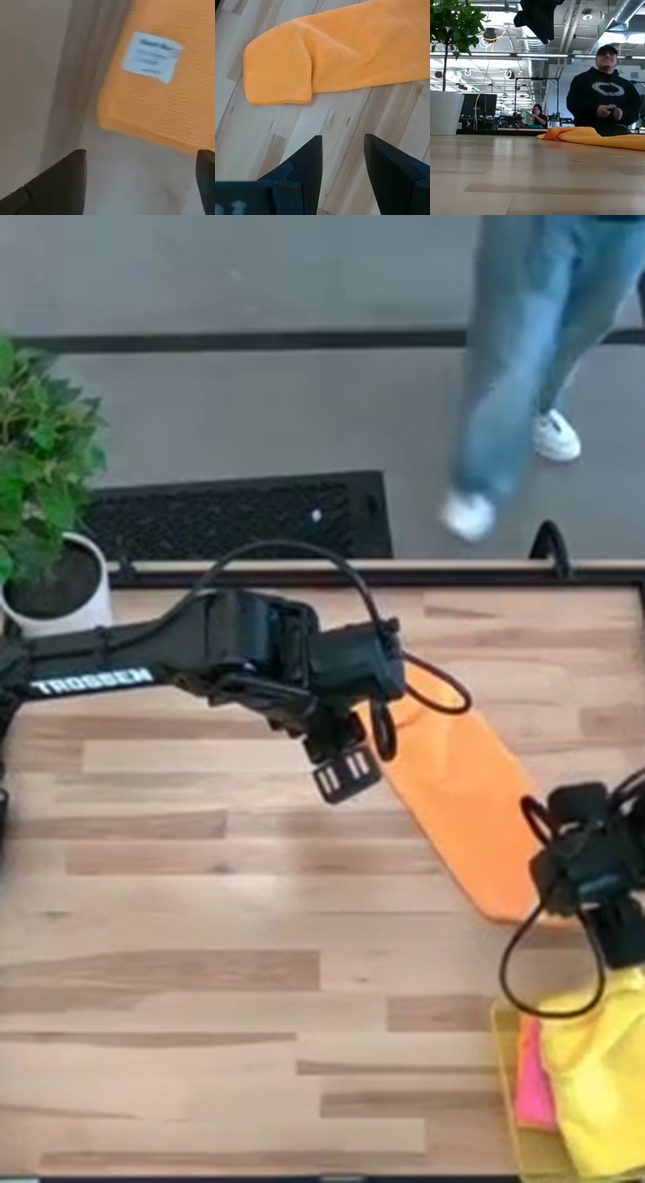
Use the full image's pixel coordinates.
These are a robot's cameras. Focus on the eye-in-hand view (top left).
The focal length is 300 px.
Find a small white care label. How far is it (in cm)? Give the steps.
Position in the image: (152, 58)
Edge pixels: (126, 48), (176, 64)
Apparent span = sqrt((176 - 126)**2 + (64 - 48)**2) = 52 px
Actual span ~ 2.7 cm
Distance = focal length * actual span / apparent span = 300 * 2.7 / 52 = 15.6 cm
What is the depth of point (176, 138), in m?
0.163
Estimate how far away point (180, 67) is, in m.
0.154
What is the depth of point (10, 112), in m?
0.164
